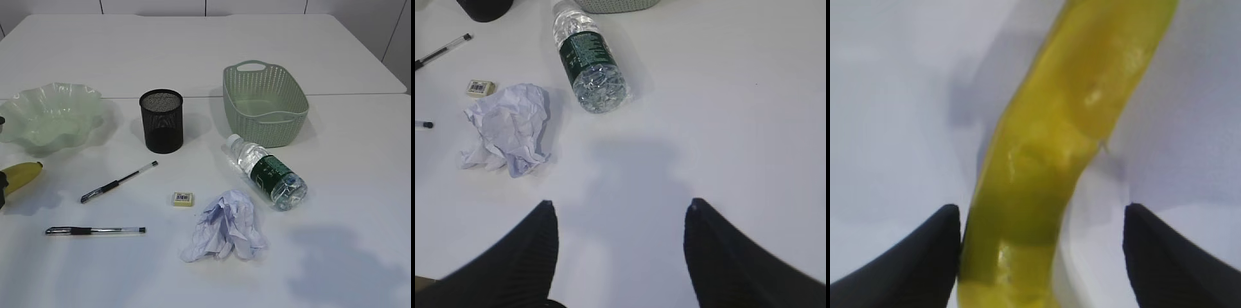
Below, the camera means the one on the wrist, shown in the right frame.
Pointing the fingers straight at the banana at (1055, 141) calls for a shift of 0.4 centimetres right and 3.8 centimetres up.
